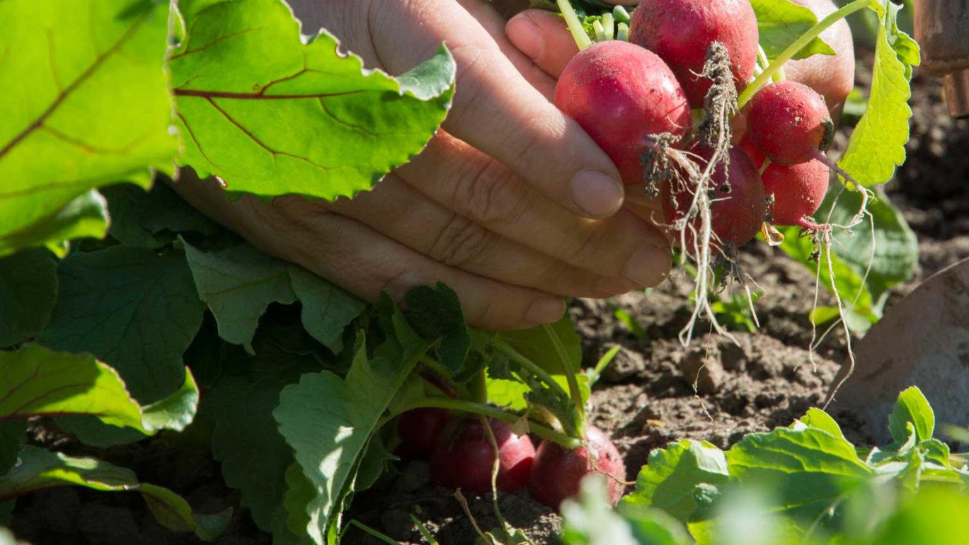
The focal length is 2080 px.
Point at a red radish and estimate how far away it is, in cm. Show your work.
Position in the image: (622, 102)
Opposite edges: (577, 55), (679, 137)
Apparent size = √((679 − 577)² + (137 − 55)²) = 131 px
True size ≈ 3.1 cm
Distance = focal length × true size ÷ apparent size = 2080 × 3.1 ÷ 131 = 49.2 cm
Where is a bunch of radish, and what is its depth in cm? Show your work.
Position in the image: (701, 117)
Opposite edges: (568, 11), (810, 229)
Apparent size = √((810 − 568)² + (229 − 11)²) = 326 px
True size ≈ 7.8 cm
Distance = focal length × true size ÷ apparent size = 2080 × 7.8 ÷ 326 = 49.8 cm
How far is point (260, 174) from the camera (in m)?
0.459
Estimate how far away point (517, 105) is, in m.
0.480
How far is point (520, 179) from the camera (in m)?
0.494
